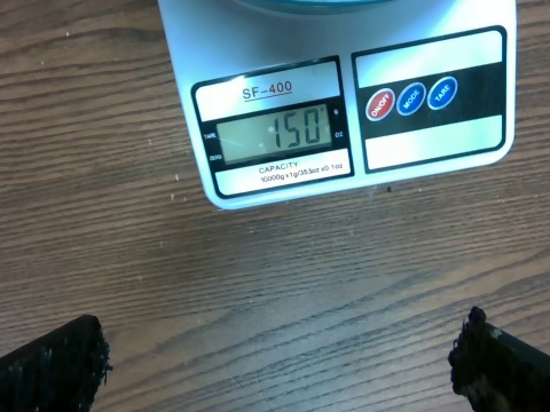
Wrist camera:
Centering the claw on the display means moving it zero inches right and one inch up.
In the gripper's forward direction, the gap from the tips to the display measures four inches.
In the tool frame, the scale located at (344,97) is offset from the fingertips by one inch right, two inches up and four inches forward.
